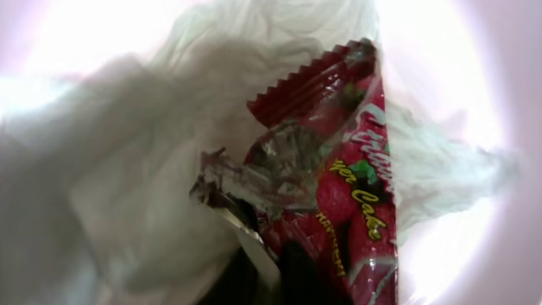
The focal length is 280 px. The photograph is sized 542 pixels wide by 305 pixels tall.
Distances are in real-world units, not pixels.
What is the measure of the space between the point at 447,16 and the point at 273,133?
0.068 meters

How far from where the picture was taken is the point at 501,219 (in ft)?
0.296

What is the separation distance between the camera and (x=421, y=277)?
0.096m

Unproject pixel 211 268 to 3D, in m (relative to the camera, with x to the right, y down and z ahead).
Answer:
(-0.021, 0.040, 0.095)

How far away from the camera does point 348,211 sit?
0.084 metres

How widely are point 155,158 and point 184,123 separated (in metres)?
0.015

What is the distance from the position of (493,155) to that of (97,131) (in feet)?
0.434

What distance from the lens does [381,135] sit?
3.38 inches

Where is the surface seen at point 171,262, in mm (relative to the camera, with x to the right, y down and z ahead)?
(-34, 38, 96)

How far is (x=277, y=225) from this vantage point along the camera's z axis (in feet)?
0.273

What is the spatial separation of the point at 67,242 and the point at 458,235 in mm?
135

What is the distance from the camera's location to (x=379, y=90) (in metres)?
0.089

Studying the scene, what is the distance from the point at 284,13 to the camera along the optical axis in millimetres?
90

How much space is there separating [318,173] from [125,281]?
0.252 feet

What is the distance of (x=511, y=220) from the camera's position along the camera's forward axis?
89mm

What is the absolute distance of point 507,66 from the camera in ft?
0.291

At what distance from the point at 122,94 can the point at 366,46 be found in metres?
0.081

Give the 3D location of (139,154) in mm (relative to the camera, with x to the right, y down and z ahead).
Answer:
(-45, 1, 96)
